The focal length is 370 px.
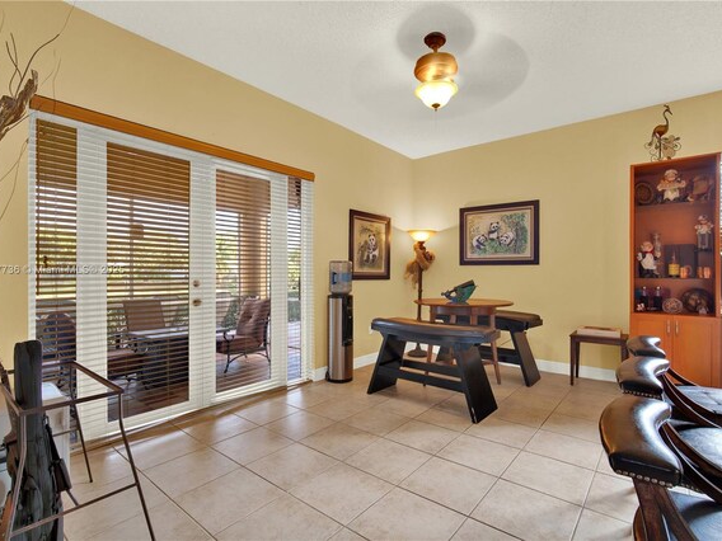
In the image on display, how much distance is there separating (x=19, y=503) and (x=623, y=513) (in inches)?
101

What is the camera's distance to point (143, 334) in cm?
288

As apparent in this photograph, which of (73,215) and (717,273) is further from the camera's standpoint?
(717,273)

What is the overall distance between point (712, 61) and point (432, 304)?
3.11 meters

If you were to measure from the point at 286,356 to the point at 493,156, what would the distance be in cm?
362

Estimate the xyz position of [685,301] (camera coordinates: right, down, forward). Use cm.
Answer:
(312, 30, 346)

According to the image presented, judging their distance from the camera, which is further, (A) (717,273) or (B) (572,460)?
(A) (717,273)

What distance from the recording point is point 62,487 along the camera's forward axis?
1.43m

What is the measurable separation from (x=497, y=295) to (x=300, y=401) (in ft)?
9.44

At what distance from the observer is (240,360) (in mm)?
3778

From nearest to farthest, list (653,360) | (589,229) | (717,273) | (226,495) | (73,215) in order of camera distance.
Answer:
(653,360), (226,495), (73,215), (717,273), (589,229)

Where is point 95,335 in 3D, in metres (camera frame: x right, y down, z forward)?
(-1.87, 0.46, 2.64)

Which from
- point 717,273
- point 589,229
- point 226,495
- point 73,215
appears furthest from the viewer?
point 589,229

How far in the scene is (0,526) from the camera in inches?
49.0

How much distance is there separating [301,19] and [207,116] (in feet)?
3.90

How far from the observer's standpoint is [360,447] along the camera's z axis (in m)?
2.56

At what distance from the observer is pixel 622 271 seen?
12.9 ft

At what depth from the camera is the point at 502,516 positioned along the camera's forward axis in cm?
182

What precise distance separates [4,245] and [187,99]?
65.9 inches

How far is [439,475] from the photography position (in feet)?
7.20

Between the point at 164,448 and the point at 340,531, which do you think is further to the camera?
the point at 164,448

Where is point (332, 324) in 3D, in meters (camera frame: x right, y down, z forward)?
(-0.31, 0.60, 4.08)

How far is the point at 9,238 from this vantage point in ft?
7.38
